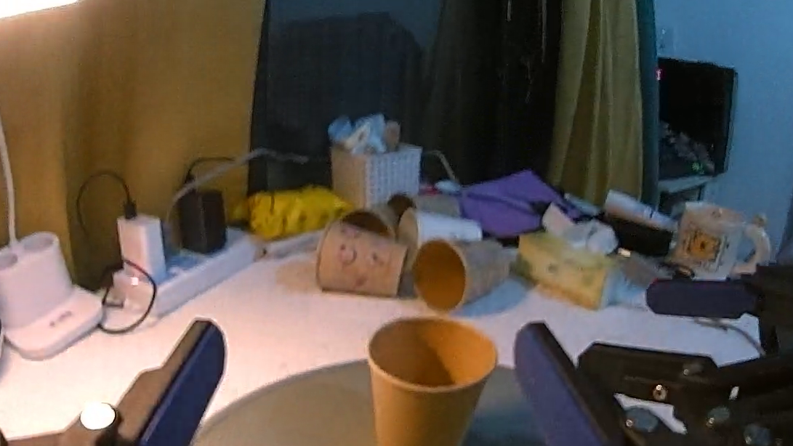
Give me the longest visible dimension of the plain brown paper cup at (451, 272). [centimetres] 10.1 cm end to end.
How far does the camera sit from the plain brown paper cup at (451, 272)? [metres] Looks like 0.431 m.
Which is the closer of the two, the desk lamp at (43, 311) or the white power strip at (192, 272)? The desk lamp is closer to the camera.
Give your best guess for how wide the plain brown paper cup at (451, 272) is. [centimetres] 6.3 cm or so.
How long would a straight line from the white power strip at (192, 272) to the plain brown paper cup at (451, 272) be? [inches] About 10.4 in.
